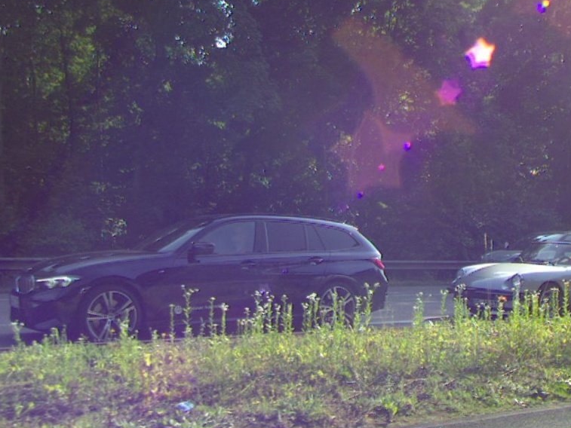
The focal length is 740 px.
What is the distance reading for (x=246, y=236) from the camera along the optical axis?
9167 mm

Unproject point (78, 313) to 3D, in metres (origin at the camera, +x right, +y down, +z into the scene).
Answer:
(-2.12, 0.98, 7.65)

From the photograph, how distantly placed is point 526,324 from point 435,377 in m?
1.86

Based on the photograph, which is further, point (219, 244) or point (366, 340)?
point (219, 244)

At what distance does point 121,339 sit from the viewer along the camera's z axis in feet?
22.1

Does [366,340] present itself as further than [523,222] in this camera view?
No

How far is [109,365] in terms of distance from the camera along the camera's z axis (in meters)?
6.01

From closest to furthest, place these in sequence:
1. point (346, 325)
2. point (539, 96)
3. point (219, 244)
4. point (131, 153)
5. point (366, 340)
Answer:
point (366, 340), point (346, 325), point (219, 244), point (131, 153), point (539, 96)

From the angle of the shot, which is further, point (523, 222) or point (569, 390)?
point (523, 222)

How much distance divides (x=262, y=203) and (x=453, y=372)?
19.2 m

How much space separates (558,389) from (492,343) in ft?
3.46

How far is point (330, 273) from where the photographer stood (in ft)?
31.1

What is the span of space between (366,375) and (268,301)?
110cm

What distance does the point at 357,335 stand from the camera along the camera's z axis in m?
7.28

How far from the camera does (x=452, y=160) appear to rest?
971 inches

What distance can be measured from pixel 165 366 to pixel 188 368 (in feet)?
0.94

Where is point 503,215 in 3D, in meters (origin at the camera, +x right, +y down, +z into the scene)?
(8.82, 0.05, 29.75)

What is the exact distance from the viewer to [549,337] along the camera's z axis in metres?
8.31

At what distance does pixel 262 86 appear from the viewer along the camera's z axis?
72.3ft

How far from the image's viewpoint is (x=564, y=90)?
30.6 metres

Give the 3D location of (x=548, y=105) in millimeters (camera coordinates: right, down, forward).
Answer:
(11827, -4648, 33162)

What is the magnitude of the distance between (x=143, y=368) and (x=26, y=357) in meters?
0.92

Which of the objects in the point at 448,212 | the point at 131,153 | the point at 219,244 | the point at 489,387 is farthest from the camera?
the point at 448,212
